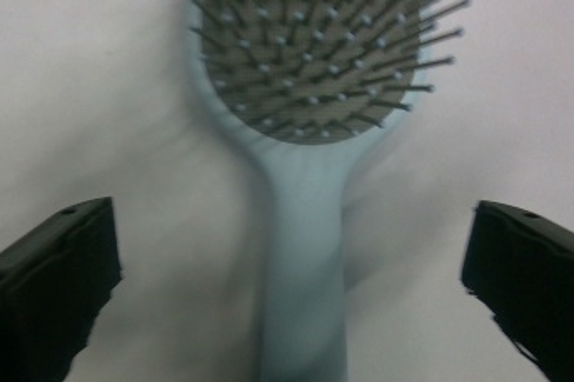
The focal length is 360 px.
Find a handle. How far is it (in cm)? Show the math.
Location: (304, 362)
Edges: (266, 287), (342, 287)
Apparent size = 342 - 266 = 76 px
True size ≈ 2.3 cm
Distance = focal length × true size / apparent size = 360 × 2.3 / 76 = 10.9 cm
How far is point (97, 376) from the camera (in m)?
0.128
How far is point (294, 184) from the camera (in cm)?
10.5
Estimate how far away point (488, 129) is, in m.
0.126
